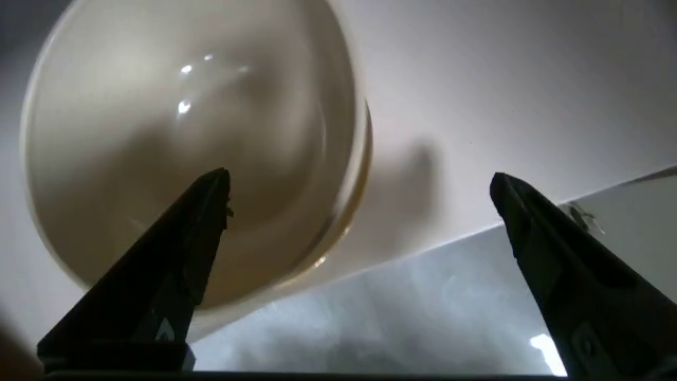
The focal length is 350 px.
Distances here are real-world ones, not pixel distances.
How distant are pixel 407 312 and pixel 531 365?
19.1 centimetres

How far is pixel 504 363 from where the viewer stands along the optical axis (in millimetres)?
519

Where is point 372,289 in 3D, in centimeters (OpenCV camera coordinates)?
(5.9, 16.3, 57.1)

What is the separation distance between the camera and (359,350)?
0.57m

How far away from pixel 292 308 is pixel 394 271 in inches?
7.43

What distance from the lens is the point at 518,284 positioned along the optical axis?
52.1 centimetres

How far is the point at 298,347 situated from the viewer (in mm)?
596

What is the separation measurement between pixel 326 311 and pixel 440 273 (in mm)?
200

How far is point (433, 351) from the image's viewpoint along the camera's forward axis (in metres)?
0.54

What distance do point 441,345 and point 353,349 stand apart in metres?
0.14

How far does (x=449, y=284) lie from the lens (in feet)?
1.79

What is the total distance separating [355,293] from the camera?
22.74 inches

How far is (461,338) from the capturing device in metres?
0.54

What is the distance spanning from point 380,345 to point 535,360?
23.0 cm

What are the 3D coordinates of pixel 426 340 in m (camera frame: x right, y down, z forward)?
(0.142, 0.237, 0.547)

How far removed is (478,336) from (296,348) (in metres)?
0.30

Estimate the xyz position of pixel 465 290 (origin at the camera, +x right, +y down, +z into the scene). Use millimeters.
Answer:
(201, 156, 538)

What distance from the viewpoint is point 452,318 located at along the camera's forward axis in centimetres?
54.0
